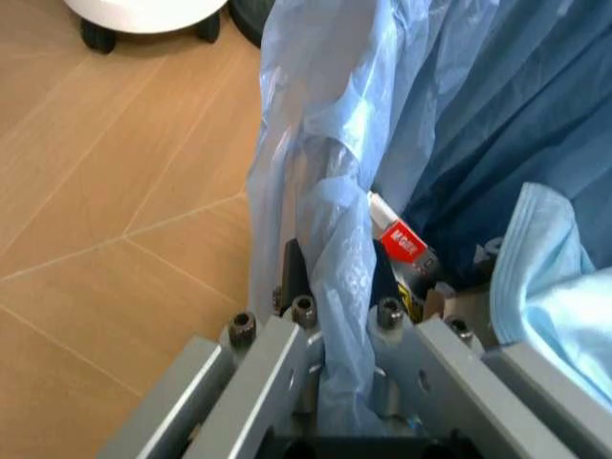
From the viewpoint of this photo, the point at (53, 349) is 43.1cm away.
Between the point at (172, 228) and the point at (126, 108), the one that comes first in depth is the point at (172, 228).
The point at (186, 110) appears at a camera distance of 63.4cm.
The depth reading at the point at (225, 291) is 49.2cm.
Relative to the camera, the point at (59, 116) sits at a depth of 59.2cm.
